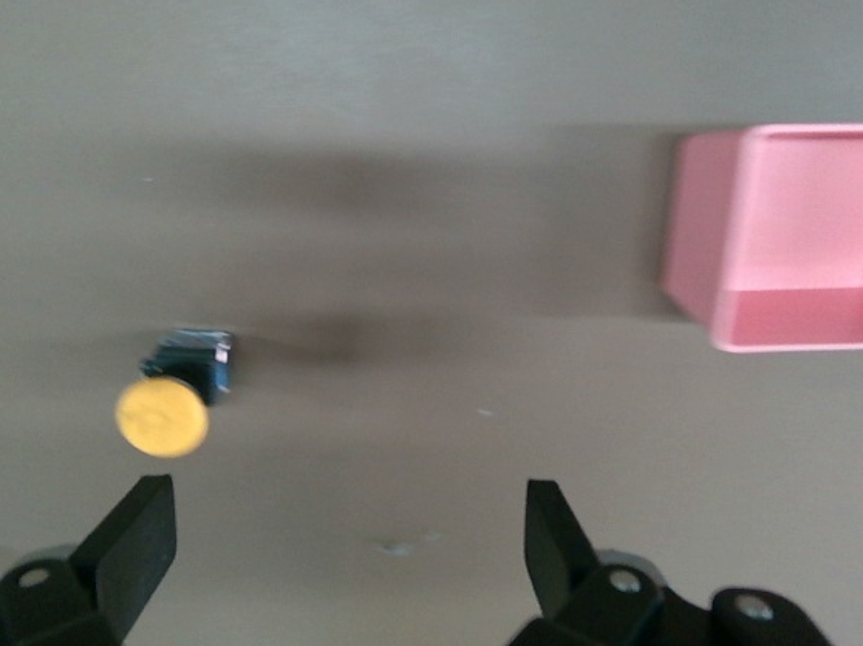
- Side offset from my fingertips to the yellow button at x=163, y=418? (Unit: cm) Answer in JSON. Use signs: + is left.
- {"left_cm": 9.3}
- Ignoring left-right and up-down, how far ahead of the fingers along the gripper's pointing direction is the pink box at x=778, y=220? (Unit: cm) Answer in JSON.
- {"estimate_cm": 19.4}
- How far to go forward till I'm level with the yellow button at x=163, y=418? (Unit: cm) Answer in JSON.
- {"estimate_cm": 10.6}
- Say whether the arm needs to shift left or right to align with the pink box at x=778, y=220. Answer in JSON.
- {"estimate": "right"}
